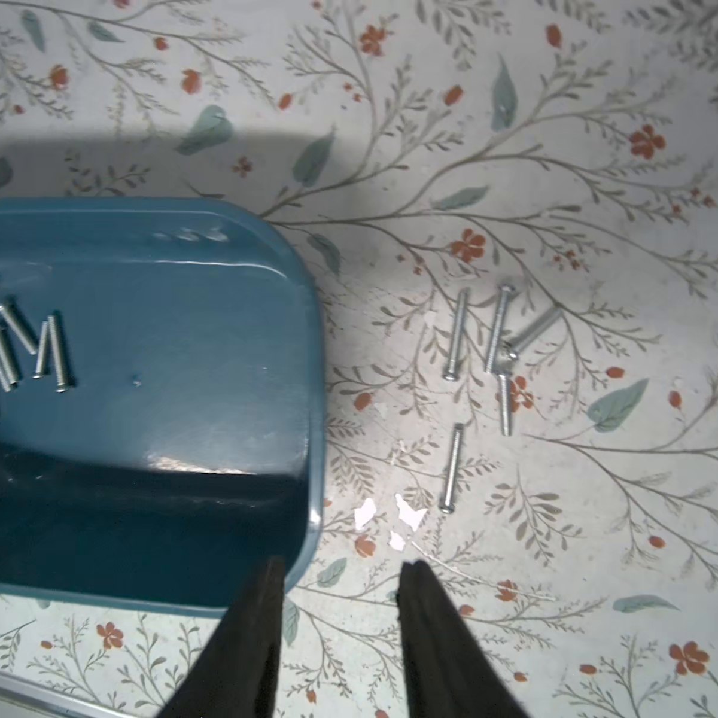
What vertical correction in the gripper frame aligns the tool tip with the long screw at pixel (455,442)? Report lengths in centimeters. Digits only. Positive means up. -4.9
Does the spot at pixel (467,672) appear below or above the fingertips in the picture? below
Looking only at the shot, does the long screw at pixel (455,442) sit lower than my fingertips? no
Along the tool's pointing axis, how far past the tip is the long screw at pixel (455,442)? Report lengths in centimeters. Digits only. 11.2
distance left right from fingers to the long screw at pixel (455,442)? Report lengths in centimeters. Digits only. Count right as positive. +5.7
